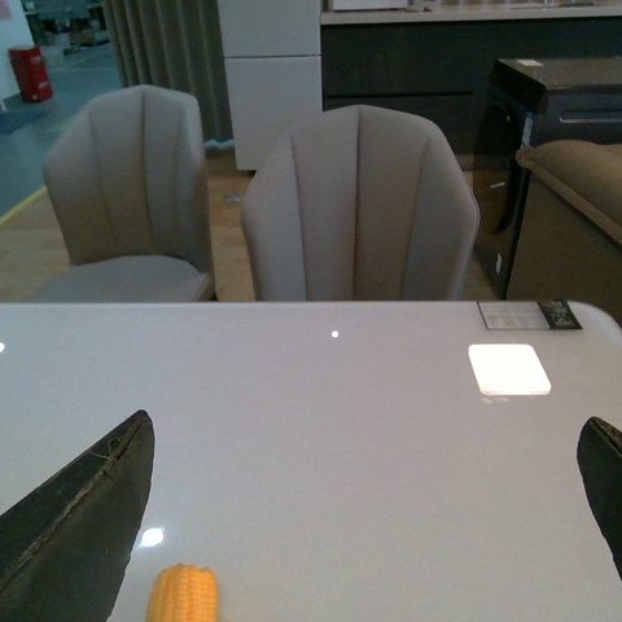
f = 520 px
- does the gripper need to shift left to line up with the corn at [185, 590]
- Yes
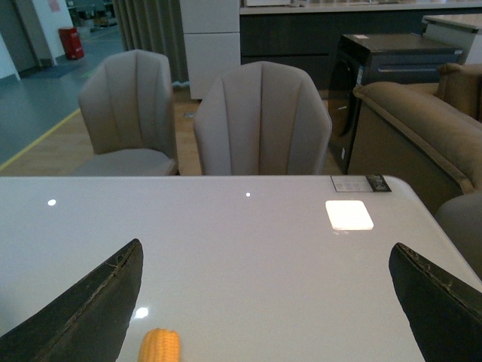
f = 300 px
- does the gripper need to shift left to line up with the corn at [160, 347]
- Yes
